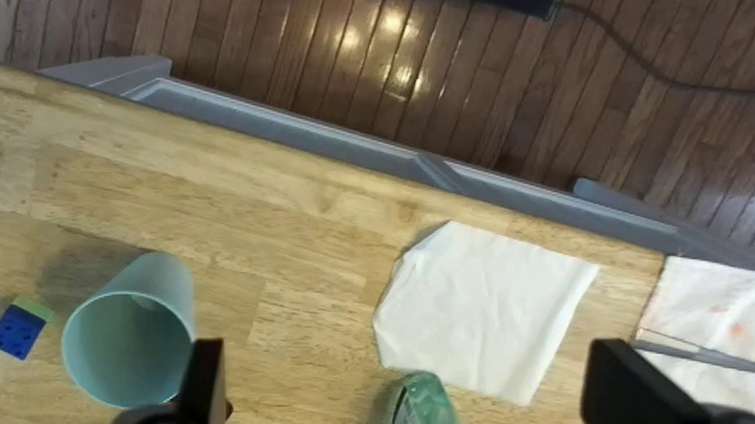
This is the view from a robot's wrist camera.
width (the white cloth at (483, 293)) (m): 0.167
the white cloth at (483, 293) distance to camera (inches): 22.9
